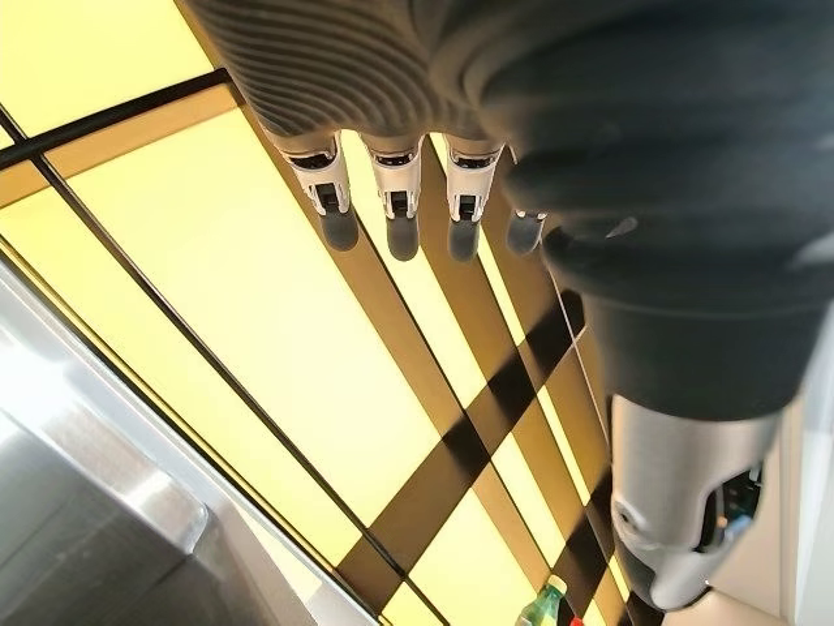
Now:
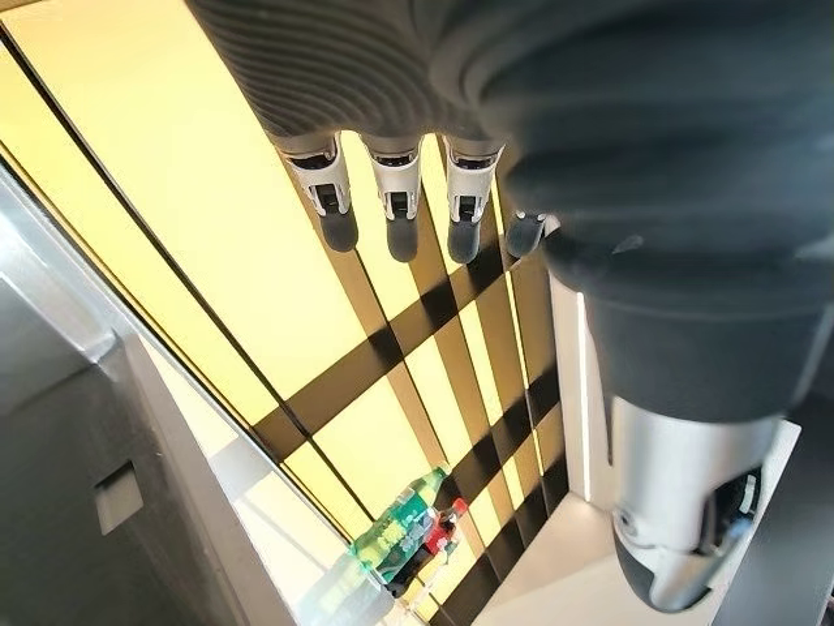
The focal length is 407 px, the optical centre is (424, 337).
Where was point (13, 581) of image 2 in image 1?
out of view
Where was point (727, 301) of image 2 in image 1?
on the gripper
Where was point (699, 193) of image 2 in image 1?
on the gripper
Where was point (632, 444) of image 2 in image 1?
on the gripper
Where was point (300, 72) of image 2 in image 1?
on the gripper
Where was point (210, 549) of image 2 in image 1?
out of view
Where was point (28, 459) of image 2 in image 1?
out of view
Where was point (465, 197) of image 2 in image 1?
on the gripper
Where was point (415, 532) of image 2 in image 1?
out of view
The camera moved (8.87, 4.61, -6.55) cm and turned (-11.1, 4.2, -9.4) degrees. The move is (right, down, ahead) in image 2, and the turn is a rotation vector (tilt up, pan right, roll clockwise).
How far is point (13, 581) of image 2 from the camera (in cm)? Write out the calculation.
Same point in image 1: out of view, so can't triangulate
Depth by eye ~ 19.1 cm
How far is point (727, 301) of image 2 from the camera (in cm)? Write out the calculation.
Same point in image 1: it moves with the camera, so can't triangulate
Depth by eye ~ 4.7 cm
